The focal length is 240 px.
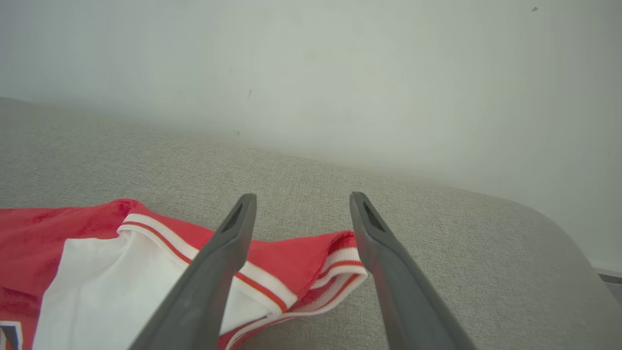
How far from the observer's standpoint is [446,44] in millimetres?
318

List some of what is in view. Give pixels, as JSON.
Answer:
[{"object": "garment", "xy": [302, 264]}]

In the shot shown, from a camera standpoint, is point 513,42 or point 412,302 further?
point 513,42

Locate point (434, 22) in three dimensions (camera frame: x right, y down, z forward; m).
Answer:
(0.160, -0.227, 0.305)

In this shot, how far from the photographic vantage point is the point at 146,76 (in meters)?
0.422

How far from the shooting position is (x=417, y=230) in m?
0.229

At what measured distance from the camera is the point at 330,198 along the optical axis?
250 mm

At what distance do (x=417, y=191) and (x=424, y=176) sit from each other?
0.217 m

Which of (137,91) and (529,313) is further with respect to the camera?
(137,91)

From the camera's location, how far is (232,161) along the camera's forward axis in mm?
282

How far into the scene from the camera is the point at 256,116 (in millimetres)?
442

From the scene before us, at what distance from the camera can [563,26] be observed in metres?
0.276

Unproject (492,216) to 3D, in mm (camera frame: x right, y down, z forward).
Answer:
(199, 25, 259)

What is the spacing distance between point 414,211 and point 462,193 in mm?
87

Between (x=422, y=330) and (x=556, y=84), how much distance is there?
457mm

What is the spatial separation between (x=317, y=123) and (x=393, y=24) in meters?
0.183

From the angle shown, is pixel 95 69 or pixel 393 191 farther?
pixel 95 69

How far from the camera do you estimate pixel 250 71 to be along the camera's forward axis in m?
0.389
